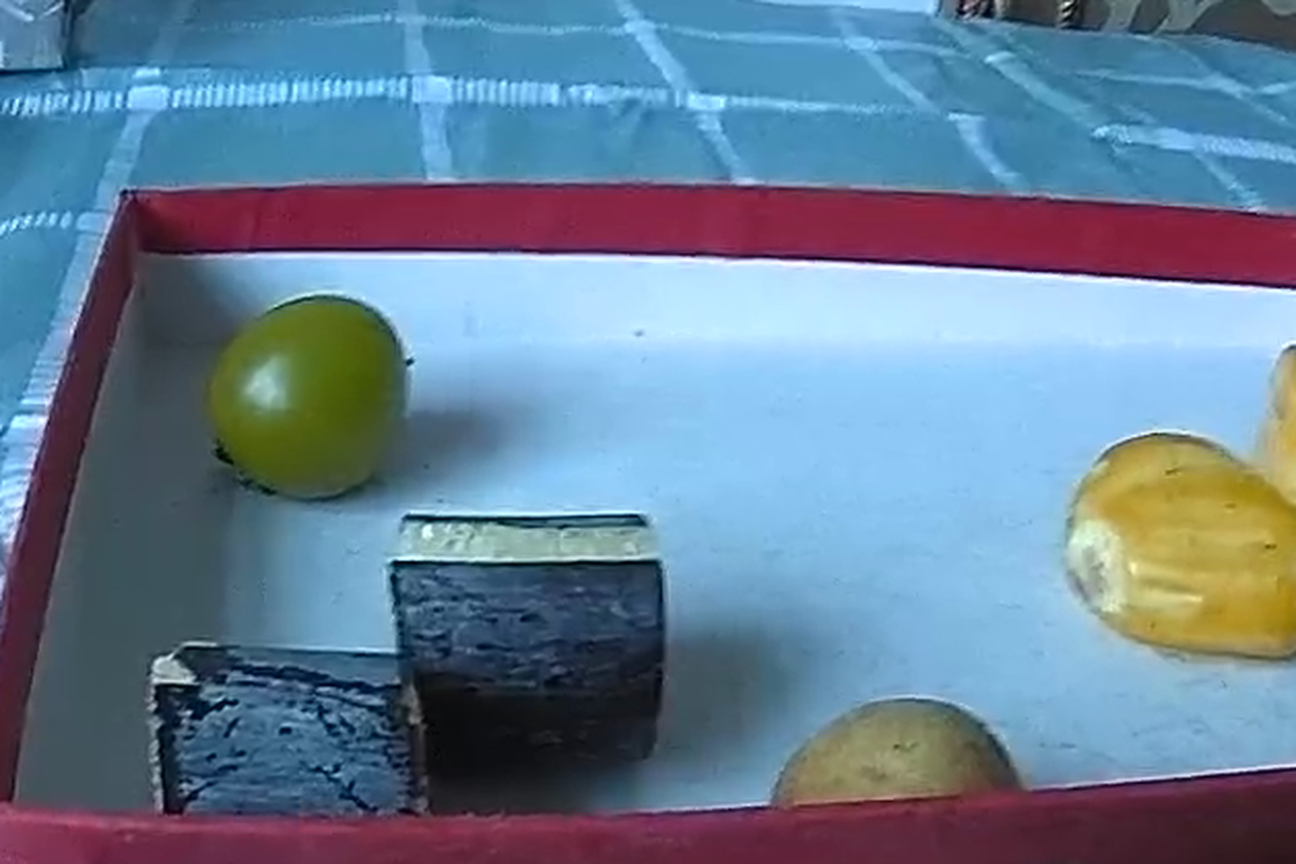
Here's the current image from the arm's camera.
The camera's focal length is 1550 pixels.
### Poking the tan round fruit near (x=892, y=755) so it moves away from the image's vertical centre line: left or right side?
Left

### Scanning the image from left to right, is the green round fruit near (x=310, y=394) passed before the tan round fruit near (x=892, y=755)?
Yes

